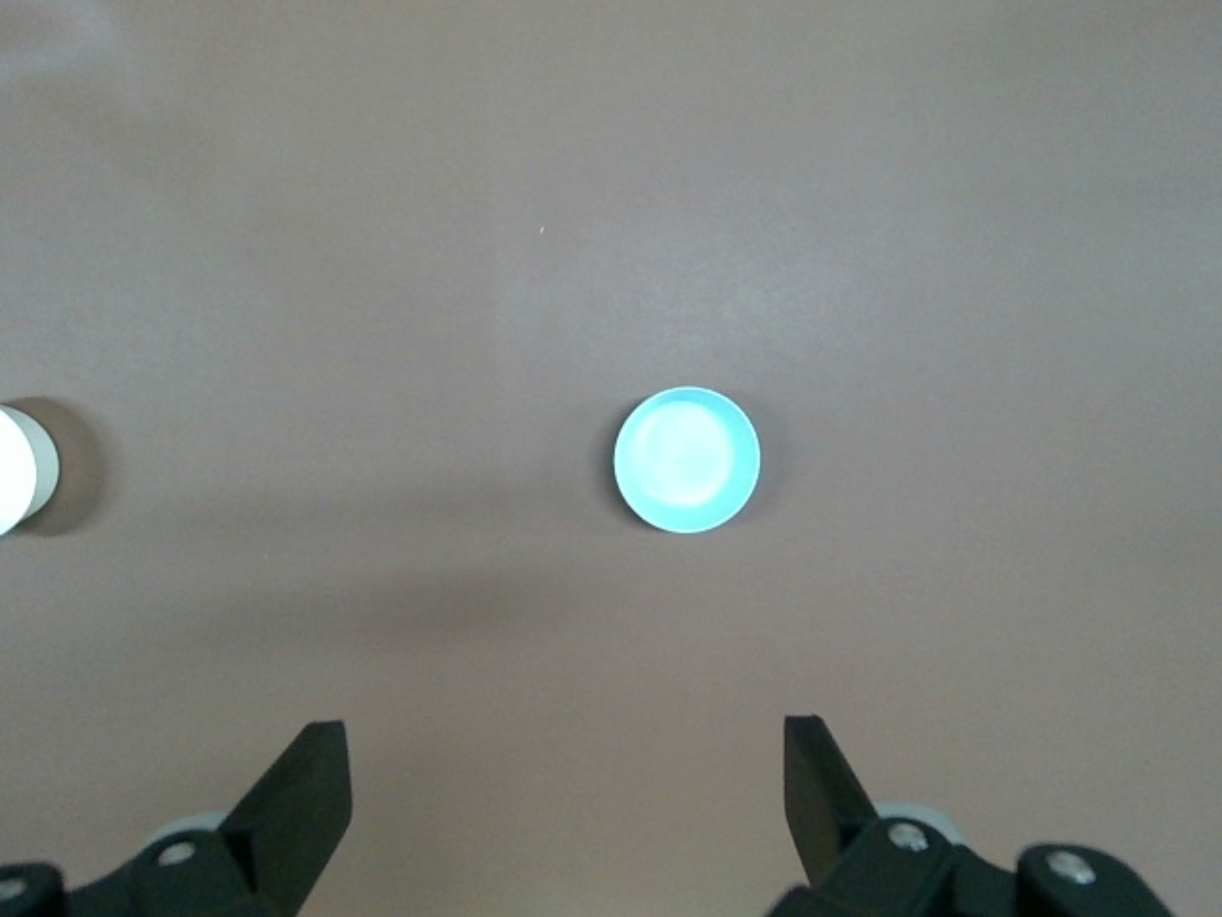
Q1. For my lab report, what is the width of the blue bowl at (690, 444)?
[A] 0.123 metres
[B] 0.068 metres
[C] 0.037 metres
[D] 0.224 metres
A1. A

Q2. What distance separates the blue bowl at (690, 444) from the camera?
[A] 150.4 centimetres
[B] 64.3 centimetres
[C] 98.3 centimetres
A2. B

